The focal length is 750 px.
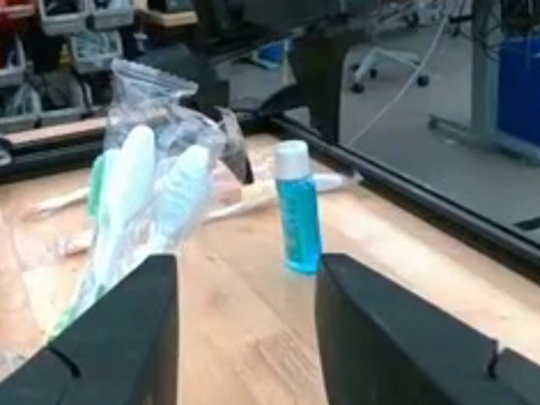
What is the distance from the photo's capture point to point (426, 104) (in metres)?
3.731

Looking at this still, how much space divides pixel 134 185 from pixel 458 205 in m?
0.382

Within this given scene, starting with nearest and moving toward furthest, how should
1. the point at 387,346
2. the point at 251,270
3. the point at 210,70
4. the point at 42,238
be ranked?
the point at 387,346, the point at 210,70, the point at 251,270, the point at 42,238

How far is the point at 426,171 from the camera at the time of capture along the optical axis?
2954 mm

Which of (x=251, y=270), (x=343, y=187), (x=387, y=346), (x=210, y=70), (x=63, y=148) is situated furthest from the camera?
(x=63, y=148)

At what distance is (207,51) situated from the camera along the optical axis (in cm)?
43.9

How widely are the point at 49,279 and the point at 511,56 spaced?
2828mm

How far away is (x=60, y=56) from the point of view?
7.343ft

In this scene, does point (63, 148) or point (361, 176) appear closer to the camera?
point (361, 176)

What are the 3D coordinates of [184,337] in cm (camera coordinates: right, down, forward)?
(-5.2, 8.0, 44.8)

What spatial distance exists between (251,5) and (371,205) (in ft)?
0.770

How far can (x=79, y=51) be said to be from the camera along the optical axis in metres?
2.194

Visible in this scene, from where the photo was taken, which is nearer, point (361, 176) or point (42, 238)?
point (42, 238)

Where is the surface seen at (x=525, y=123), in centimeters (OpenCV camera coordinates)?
(99.1, -32.0, 306.2)

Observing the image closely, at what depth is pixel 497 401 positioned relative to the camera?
68 mm

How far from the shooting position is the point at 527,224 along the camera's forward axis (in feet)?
8.125

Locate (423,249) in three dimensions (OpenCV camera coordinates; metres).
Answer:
(0.105, 0.032, 0.542)

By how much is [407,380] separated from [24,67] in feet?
7.483

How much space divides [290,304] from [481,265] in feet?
0.441

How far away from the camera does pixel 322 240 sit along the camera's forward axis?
560 mm

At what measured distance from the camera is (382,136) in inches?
132.13

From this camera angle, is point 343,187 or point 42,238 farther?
point 343,187

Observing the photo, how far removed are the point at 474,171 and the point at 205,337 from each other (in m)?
2.591
